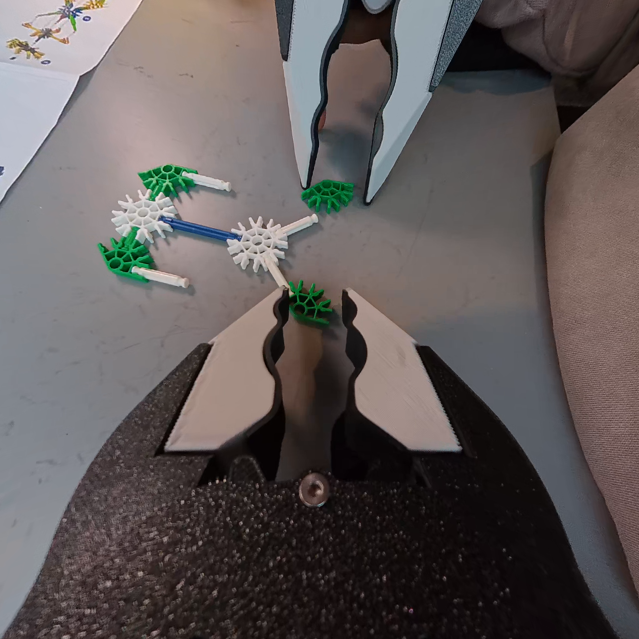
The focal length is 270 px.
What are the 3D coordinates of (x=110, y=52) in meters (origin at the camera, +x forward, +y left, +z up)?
(0.221, 0.172, 0.221)

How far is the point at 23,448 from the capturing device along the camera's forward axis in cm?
13.3

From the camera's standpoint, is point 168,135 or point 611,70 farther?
point 611,70

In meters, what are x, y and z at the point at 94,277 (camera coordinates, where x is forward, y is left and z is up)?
(0.163, 0.137, 0.025)

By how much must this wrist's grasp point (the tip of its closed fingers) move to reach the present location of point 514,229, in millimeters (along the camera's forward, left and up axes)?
(39, -140, 50)

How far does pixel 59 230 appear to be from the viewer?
0.170 m

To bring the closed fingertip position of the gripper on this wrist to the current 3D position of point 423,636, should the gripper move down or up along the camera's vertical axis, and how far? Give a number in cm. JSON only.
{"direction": "down", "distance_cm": 5.8}

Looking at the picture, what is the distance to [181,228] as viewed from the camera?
0.172 metres

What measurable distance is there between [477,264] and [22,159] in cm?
32.0

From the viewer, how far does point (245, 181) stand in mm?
192

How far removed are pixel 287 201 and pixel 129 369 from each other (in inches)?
5.67

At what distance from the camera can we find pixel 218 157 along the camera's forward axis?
7.72 inches

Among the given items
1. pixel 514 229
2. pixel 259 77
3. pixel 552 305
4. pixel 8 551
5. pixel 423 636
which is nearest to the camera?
pixel 423 636

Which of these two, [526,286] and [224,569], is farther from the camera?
[526,286]

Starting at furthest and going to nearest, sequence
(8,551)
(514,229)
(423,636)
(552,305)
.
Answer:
(514,229), (552,305), (8,551), (423,636)

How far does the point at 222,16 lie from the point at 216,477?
36.8cm

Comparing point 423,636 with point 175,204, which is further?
point 175,204

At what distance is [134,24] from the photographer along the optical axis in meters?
0.233

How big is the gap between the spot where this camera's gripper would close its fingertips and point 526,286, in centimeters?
14.0

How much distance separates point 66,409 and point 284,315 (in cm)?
12.8

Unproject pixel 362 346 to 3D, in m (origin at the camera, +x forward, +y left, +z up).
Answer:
(0.097, -0.016, -0.010)

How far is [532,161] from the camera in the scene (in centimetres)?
21.3

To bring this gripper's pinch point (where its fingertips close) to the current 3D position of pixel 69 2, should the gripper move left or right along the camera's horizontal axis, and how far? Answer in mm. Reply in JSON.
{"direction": "left", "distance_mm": 221}

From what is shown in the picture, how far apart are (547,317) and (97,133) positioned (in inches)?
13.28

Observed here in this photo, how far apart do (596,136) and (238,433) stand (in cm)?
27.6

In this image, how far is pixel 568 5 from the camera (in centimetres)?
19.4

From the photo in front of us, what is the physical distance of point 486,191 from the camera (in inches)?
7.92
